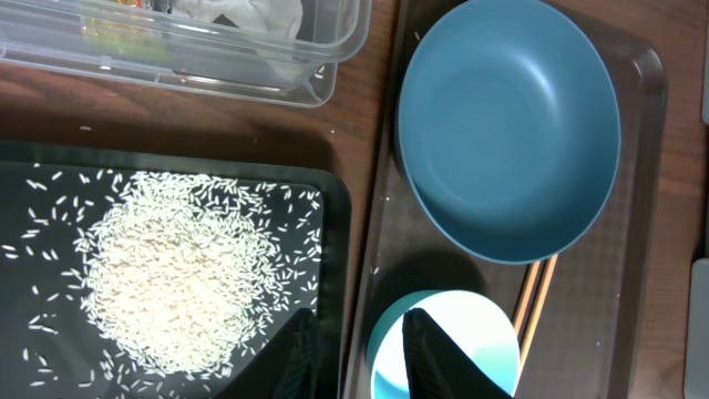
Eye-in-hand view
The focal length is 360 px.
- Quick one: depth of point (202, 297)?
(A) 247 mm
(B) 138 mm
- A
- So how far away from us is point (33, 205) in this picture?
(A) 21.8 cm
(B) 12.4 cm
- A
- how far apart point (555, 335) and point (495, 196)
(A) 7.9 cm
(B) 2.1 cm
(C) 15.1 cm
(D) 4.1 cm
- C
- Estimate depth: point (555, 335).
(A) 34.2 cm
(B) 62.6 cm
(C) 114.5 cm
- A
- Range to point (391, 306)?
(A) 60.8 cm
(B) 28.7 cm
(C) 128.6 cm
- B
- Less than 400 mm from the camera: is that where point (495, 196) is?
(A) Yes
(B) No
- A
